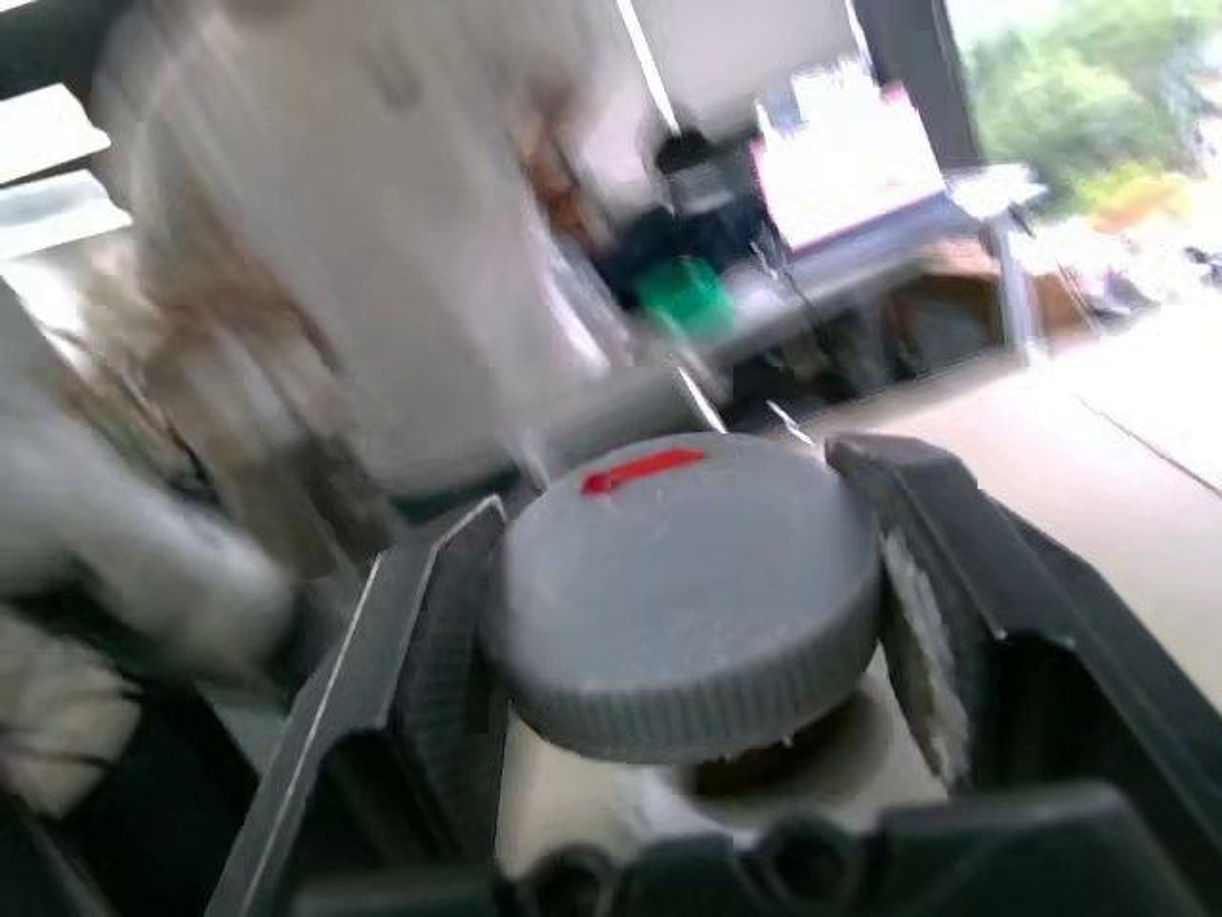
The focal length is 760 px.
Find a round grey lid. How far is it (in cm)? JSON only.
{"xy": [686, 583], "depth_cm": 8.1}
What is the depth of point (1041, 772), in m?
0.07
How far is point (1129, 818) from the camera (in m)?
0.05
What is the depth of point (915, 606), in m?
0.07
